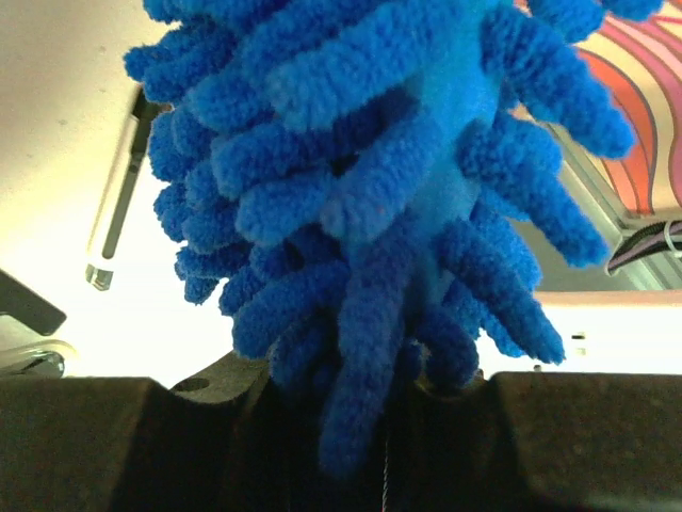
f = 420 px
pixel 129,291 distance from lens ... 34 cm
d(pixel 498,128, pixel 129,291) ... 33 cm
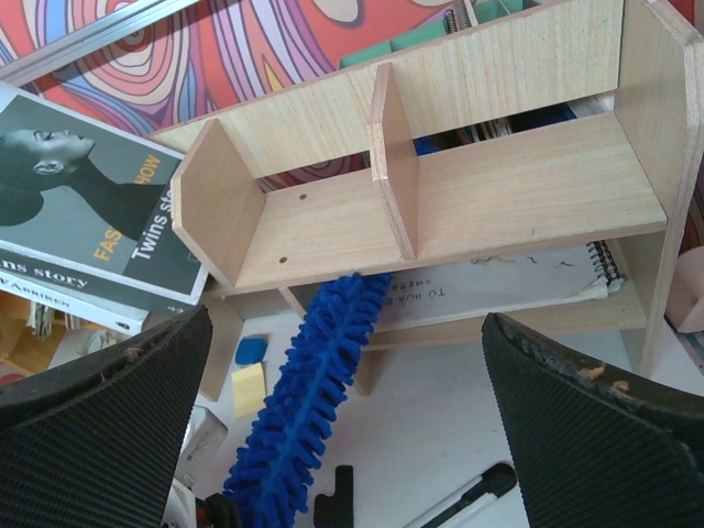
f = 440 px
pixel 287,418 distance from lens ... 34 cm
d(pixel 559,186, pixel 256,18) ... 52 cm
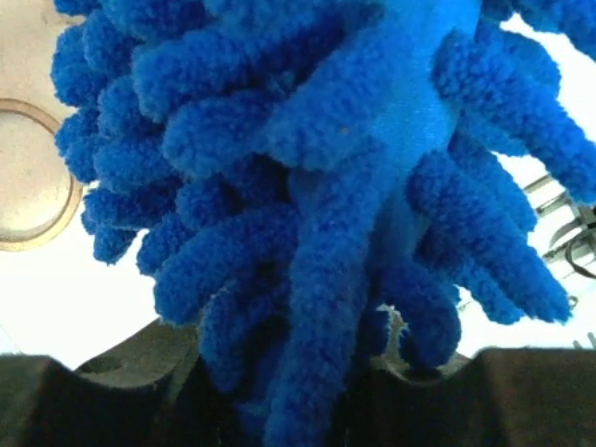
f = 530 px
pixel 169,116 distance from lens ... 7 cm
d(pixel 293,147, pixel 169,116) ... 2 cm
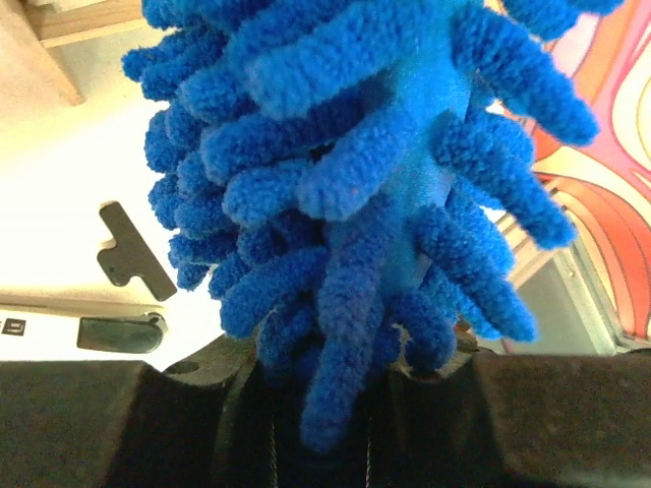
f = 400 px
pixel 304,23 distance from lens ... 6 cm
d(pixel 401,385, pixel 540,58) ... 6 cm
